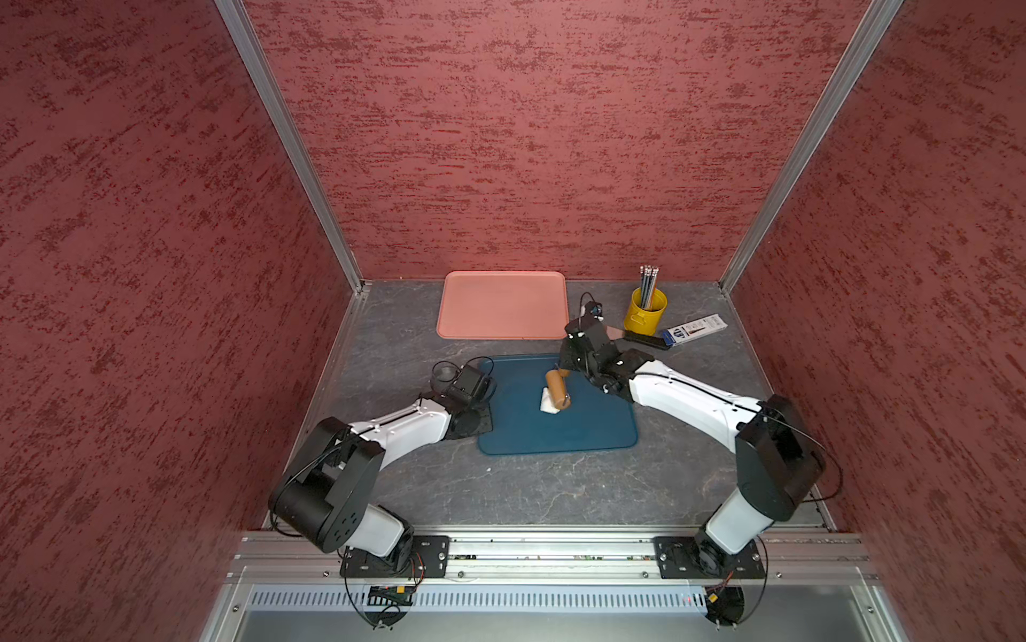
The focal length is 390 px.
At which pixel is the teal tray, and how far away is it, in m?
(592, 419), 0.934 m
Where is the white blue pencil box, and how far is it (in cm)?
(678, 334), 109.5 cm
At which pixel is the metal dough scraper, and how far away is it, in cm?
(634, 337), 108.5 cm
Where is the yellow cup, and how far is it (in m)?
(638, 320), 1.042 m
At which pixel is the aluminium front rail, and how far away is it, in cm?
(806, 559), 77.0 cm
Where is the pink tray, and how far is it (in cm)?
(474, 304), 118.1 cm
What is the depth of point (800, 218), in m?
0.954
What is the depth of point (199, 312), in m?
0.663
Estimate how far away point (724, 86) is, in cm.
82.6
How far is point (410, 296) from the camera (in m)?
1.208
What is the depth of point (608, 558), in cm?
76.8
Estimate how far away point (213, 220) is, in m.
0.694
